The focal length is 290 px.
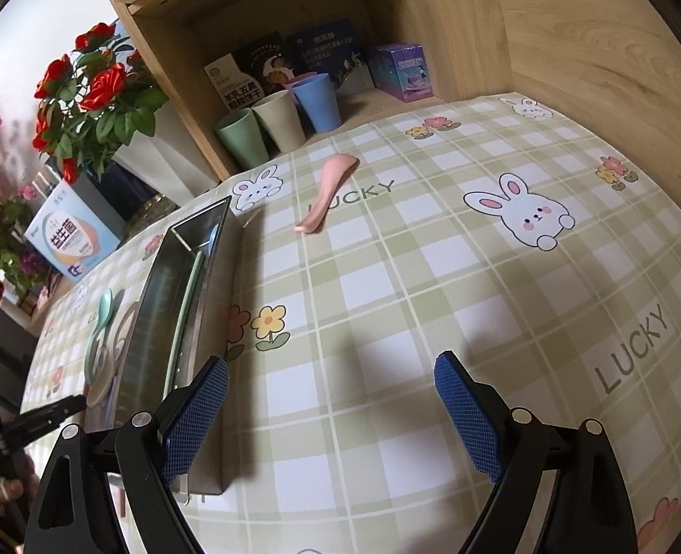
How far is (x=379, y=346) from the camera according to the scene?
17.4 centimetres

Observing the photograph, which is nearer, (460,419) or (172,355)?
(460,419)

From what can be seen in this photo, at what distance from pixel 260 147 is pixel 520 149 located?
399 millimetres

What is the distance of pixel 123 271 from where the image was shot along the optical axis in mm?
380

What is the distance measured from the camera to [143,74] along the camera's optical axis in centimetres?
27.5

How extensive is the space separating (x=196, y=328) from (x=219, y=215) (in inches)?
6.44

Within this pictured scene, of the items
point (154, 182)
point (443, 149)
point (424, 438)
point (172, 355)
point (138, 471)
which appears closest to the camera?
point (138, 471)

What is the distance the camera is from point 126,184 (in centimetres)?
56.5

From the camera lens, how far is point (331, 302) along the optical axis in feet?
0.682

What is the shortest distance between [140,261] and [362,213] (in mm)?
356

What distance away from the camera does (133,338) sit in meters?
0.198

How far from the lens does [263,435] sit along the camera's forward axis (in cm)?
15.7

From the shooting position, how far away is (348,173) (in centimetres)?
31.5

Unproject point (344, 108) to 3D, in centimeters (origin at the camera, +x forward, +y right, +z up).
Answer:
(54.2, 1.2, 36.3)

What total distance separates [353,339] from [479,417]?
11.7 centimetres

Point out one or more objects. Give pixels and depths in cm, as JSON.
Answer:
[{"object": "tray", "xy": [213, 292], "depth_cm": 21.1}, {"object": "pink spoon", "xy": [329, 190], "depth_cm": 29.1}]

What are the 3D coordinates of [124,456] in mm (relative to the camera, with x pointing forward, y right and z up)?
(46, -54, -45)

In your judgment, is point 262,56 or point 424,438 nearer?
point 424,438
